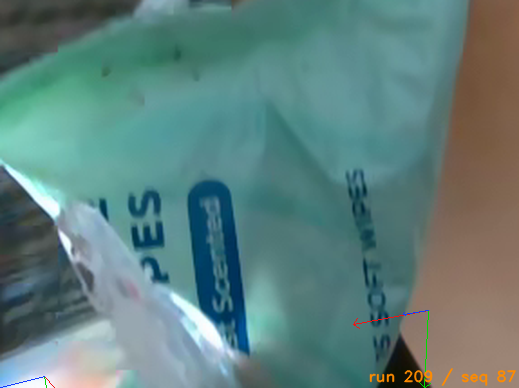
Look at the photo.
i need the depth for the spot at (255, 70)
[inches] 3.1 inches
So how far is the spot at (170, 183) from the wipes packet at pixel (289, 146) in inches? 0.6 inches
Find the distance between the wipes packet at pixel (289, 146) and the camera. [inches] 3.0 inches
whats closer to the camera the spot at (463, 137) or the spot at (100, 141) the spot at (100, 141)
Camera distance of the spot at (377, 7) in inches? 3.3 inches
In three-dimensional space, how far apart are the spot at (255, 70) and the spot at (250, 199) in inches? 0.7 inches
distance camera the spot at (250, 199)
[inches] 3.0 inches
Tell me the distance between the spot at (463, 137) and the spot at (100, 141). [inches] 6.5 inches
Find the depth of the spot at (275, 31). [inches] 3.2 inches
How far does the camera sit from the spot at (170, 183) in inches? 3.0 inches
